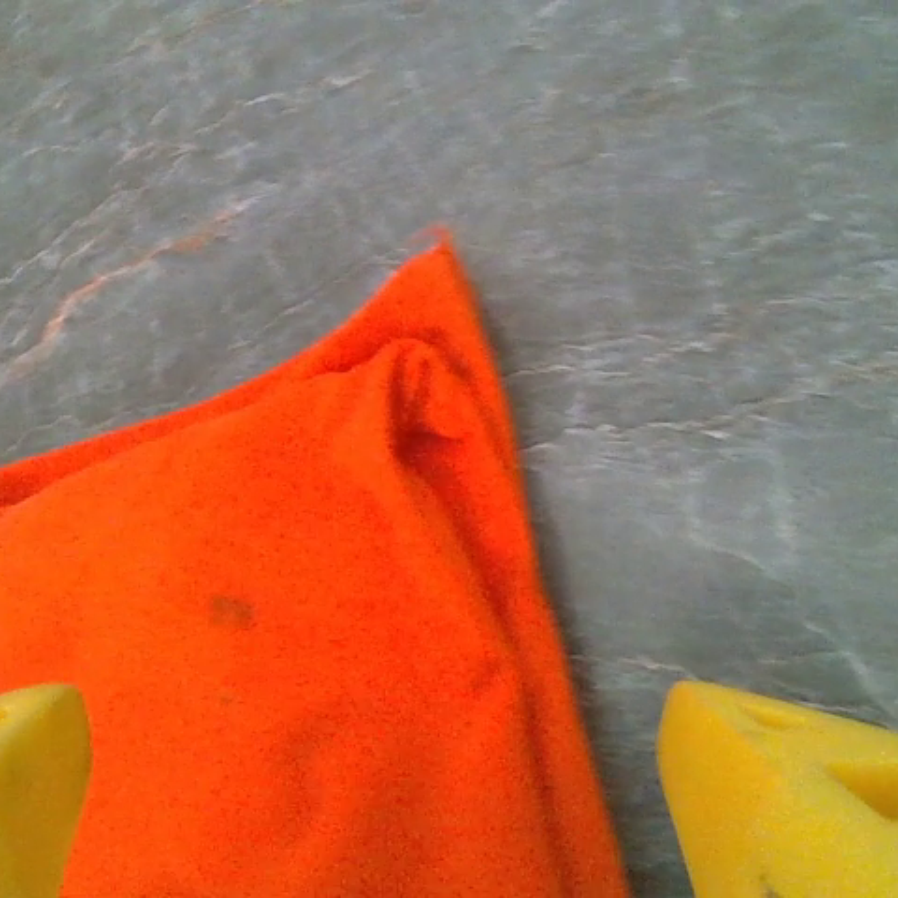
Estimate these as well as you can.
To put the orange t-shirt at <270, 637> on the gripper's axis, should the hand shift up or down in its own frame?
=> Shift down.
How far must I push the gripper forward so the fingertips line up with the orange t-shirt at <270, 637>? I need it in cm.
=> Estimated 5.4 centimetres.
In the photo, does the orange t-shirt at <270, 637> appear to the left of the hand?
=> yes
